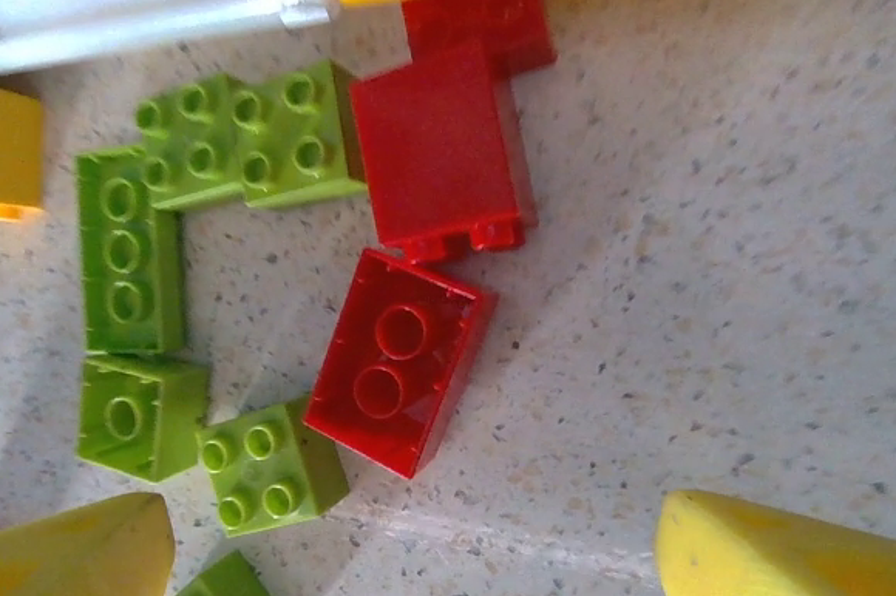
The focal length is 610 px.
How big is the gap between the gripper tips and the lime green brick at (275, 471)? Reply in plain English. About 8 cm from the lime green brick at (275, 471).
Should you shift left or right to be lined up with the white container at (22, 3)? Reply in plain English. Pretty sure it's left.
Is the white container at (22, 3) still farther away than 7 cm along the line the tool tip is pointing? Return a boolean. true
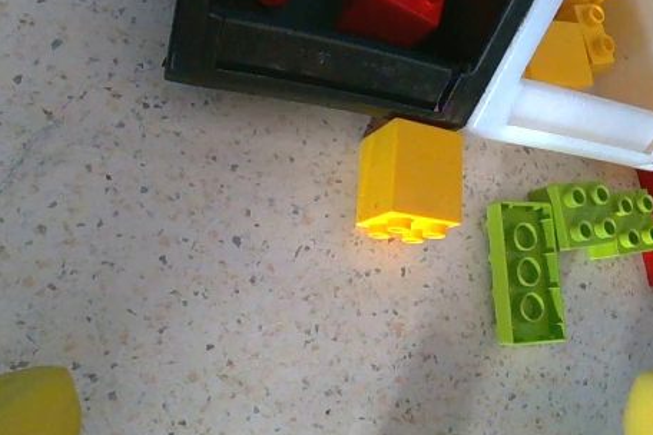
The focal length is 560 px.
How big is the gap between the gripper tips and the black container at (232, 43)? Reply in plain English. About 13 cm from the black container at (232, 43).
Should you shift left or right to be lined up with the yellow lego at (410, 169)? Reply in plain English. Pretty sure it's right.
Is the yellow lego at (410, 169) still farther away than 18 cm along the line the tool tip is pointing? Return a boolean. false
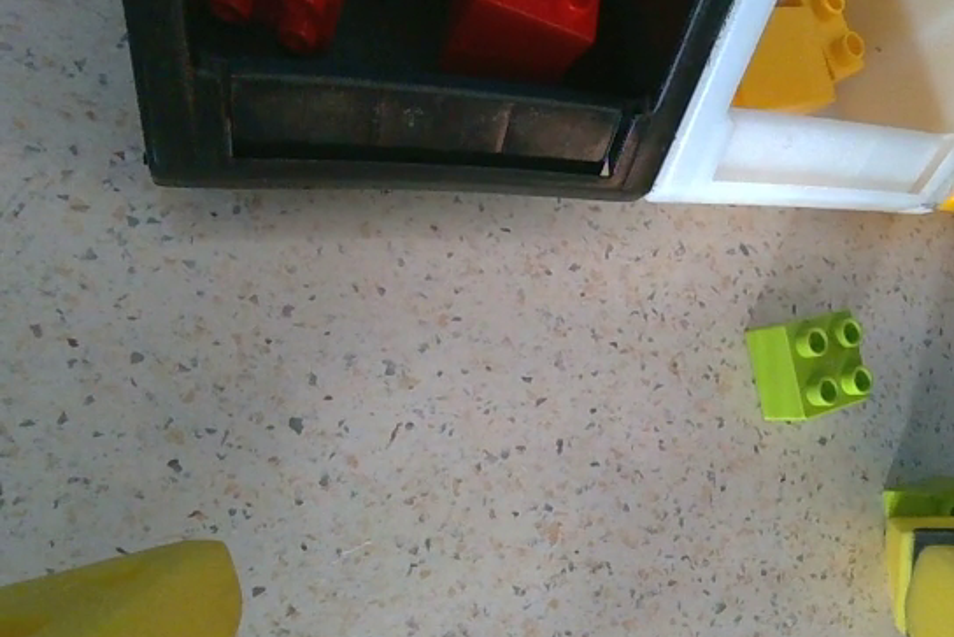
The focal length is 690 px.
How big is the gap between the gripper tips and the lime green lego at (812, 374)? Reply in plain English. About 15 cm from the lime green lego at (812, 374).
